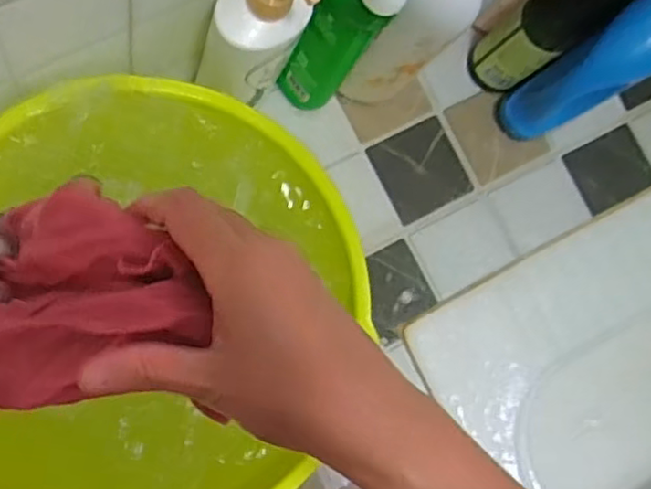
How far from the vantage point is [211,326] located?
0.880 ft

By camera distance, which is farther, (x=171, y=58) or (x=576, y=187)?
(x=576, y=187)

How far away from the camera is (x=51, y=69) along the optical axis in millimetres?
492

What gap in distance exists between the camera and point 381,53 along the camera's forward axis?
643 millimetres

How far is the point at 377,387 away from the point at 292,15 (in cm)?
36.1

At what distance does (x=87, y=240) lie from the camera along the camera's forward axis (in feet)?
0.906

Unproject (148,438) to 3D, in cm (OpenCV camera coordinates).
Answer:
(-14.5, 15.8, 50.0)

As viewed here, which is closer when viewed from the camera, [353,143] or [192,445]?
[192,445]

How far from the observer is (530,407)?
753 mm

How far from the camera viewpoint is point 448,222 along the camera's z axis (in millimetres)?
751

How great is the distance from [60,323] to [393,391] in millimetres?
147

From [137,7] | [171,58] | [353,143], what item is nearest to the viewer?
[137,7]

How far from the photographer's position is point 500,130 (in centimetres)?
79.8

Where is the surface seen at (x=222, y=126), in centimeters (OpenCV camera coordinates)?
(-8.6, -9.3, 52.4)

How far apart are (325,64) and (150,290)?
1.324 ft

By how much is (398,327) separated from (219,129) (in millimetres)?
303

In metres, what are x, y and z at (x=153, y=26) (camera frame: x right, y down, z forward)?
(-0.147, -0.180, 0.545)

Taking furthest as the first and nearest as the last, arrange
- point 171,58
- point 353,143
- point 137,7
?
point 353,143 > point 171,58 > point 137,7

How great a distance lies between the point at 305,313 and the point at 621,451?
746 mm

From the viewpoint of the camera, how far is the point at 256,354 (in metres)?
0.251

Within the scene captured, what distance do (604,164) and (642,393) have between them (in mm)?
293

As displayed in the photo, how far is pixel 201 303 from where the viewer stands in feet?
0.880

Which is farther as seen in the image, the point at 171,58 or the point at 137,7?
the point at 171,58
